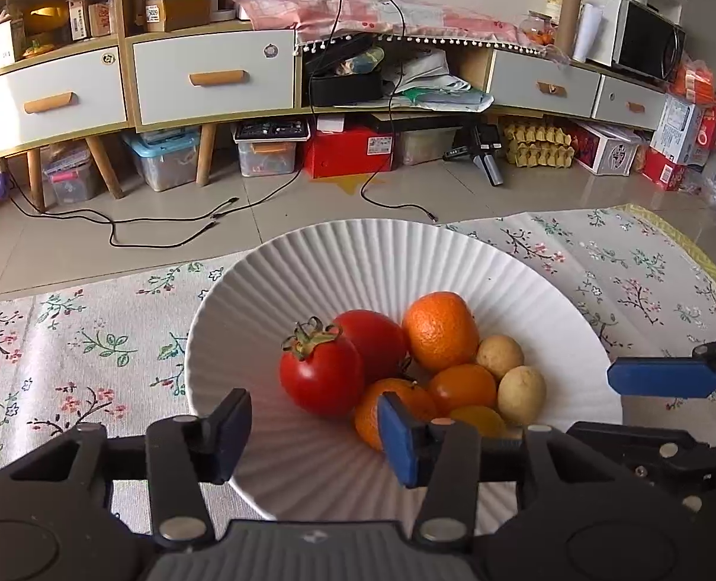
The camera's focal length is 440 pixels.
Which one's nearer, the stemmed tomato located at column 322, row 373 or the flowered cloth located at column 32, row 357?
the stemmed tomato
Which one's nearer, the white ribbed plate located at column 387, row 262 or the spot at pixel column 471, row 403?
the spot at pixel column 471, row 403
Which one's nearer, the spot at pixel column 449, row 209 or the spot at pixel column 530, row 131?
the spot at pixel column 449, row 209
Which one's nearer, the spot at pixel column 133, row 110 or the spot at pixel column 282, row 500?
the spot at pixel column 282, row 500
